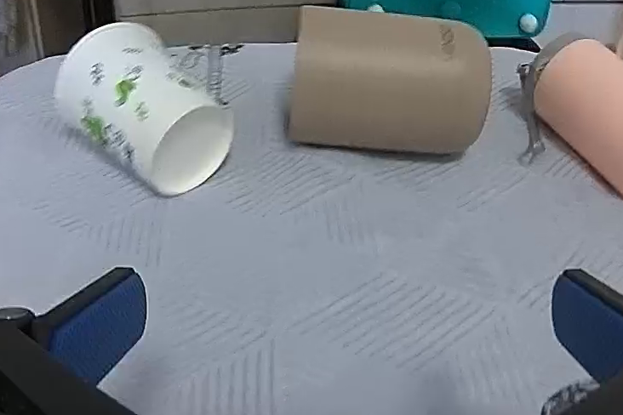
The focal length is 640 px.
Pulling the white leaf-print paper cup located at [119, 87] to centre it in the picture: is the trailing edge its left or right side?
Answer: left
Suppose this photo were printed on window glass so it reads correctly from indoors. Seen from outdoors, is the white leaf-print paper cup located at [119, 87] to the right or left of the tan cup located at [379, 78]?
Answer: right
